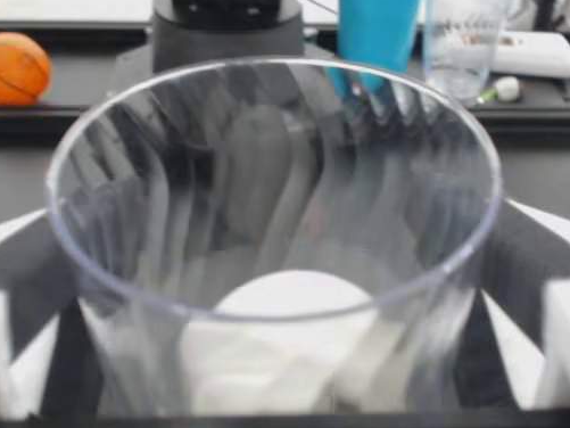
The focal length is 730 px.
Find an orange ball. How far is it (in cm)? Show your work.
Location: (9, 70)
Opposite edges: (11, 32), (11, 105)
Size in pixels = 105 - 32 = 73 px
Real size: about 6.1 cm
Distance from the camera = focal length * real size / size in pixels = 730 * 6.1 / 73 = 61.0 cm
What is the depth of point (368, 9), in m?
0.62
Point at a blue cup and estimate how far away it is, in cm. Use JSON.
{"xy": [381, 6], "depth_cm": 61.9}
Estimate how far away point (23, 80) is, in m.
0.59
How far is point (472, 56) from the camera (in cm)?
63.7
